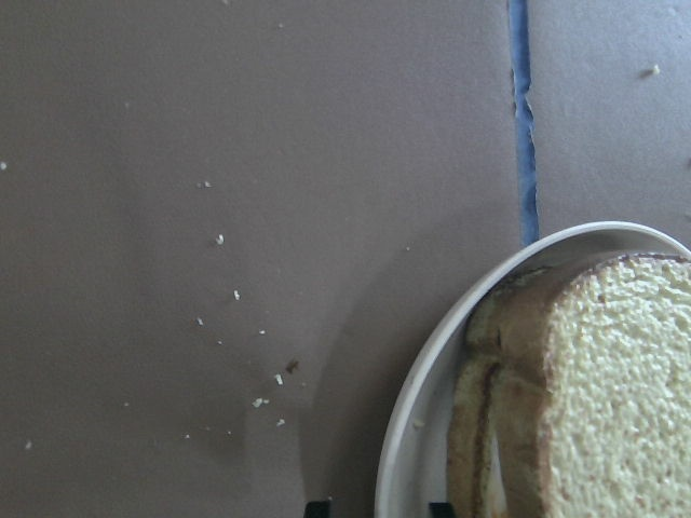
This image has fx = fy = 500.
The scene depth at point 576,284 is 16.2 cm.
Point 293,284 is at a depth of 17.5 cm.
For point 437,290 versus point 240,365, the deeper object is point 437,290.
Point 63,110 appears at a camera distance of 14.4 cm.
